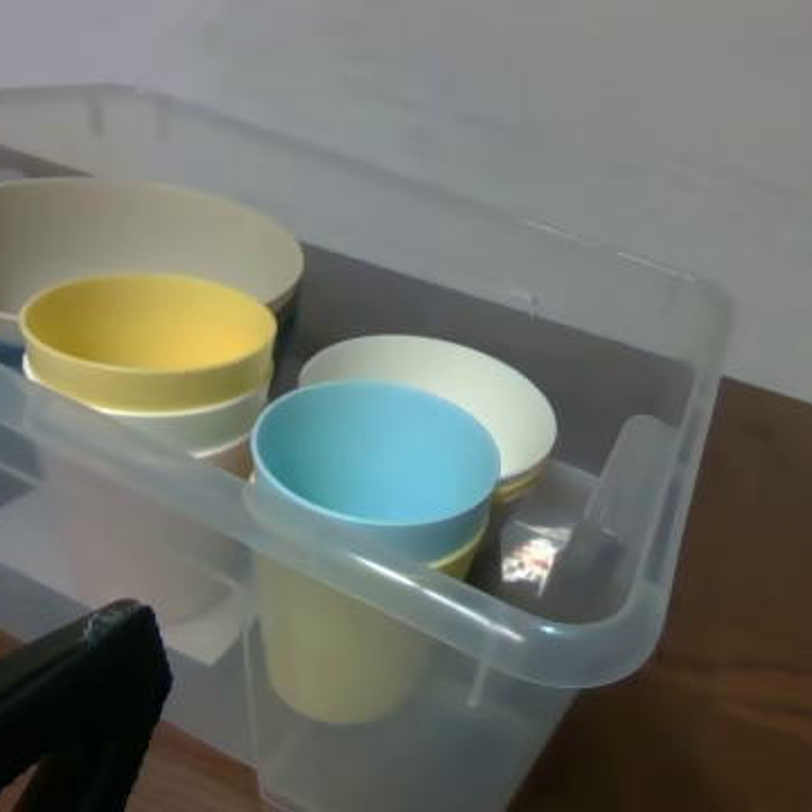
does the gripper need to shift left to line up with the yellow cup at (149, 339)
[A] No [B] Yes
-> [B] Yes
What lateral offset do the fingertips have to make up to be aligned with the blue cup at (373, 461)?
[A] right 46 mm [B] left 46 mm
-> [B] left 46 mm
How far ahead along the tool axis is the blue cup at (373, 461) from the TCP?
[A] 441 mm [B] 148 mm [C] 256 mm
-> [B] 148 mm
If the gripper moves 100 mm in the direction it points, is it still short of the yellow cup at (149, 339), or not?
[A] No [B] Yes
-> [B] Yes
